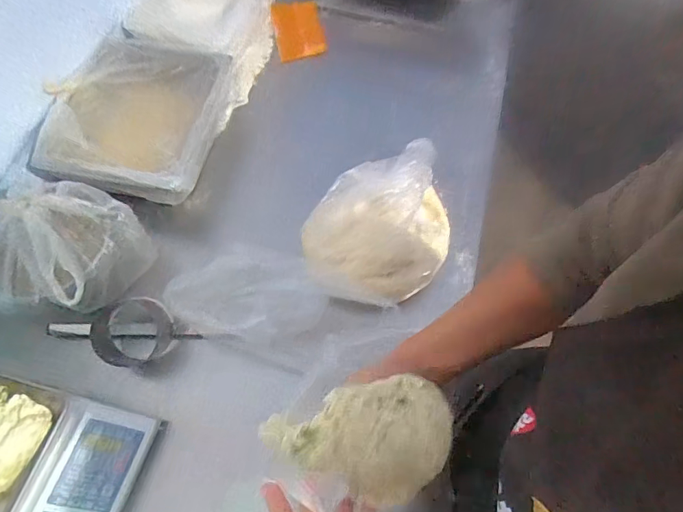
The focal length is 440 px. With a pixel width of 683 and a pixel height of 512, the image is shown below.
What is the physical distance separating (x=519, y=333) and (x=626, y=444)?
266mm

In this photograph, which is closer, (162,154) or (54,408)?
(54,408)

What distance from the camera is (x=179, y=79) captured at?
92.4cm

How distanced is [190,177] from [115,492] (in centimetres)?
51.6

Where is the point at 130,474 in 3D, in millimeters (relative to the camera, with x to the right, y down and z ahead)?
(-302, 317, 646)

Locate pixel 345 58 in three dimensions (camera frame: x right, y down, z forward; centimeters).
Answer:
(1.3, -48.9, 110.0)

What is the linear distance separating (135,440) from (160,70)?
71.4cm

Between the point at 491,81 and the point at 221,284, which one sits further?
the point at 491,81

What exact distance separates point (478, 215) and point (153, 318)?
62.7cm

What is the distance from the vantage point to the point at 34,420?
57.1cm

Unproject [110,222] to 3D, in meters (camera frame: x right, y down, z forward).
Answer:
(-0.354, -0.051, 0.706)

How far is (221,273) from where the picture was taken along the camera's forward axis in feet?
2.286

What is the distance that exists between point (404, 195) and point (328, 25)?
629 mm

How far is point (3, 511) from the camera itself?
0.582 meters

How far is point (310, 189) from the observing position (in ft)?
4.357

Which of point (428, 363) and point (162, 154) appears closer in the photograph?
point (428, 363)

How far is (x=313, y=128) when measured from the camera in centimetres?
120.7

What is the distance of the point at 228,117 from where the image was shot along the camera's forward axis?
99.5cm

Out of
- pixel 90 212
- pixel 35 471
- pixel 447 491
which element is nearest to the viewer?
pixel 447 491

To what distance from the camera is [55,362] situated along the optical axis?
785 mm

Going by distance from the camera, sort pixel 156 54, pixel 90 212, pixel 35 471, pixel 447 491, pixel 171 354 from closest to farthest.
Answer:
pixel 447 491, pixel 35 471, pixel 90 212, pixel 171 354, pixel 156 54

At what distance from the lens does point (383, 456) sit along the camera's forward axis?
1.203 ft

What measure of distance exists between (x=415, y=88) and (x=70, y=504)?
1.115 metres
